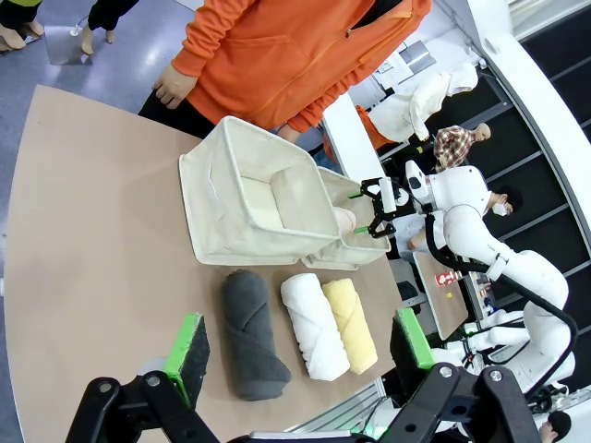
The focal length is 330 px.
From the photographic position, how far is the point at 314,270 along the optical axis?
0.803m

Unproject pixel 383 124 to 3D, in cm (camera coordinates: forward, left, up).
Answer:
(232.6, -65.3, 75.6)

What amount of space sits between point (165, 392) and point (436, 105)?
8.097 feet

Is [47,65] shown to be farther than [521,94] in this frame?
No

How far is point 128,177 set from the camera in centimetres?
49.7

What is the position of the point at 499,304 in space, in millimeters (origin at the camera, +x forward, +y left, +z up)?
(3897, -2787, -1053)

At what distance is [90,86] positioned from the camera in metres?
1.554

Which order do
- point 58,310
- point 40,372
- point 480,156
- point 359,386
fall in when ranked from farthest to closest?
point 480,156, point 359,386, point 58,310, point 40,372

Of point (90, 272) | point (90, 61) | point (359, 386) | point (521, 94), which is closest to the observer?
point (90, 272)

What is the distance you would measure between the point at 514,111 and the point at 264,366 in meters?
4.829

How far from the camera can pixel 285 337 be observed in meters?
0.624

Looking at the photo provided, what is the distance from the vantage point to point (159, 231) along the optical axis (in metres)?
0.504

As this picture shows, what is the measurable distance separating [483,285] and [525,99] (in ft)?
8.477

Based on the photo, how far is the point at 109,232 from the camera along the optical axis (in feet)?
1.409

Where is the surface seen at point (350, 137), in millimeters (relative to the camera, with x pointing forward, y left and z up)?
(1595, -274, 443)

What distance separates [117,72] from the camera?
1.760 meters

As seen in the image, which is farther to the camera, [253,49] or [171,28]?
[171,28]

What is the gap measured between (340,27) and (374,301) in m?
0.765

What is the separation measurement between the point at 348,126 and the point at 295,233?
4.144 feet

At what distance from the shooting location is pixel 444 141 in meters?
3.057

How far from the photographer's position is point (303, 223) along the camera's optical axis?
2.450ft

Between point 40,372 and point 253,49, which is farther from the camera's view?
point 253,49

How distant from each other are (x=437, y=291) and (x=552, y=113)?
319.6 centimetres
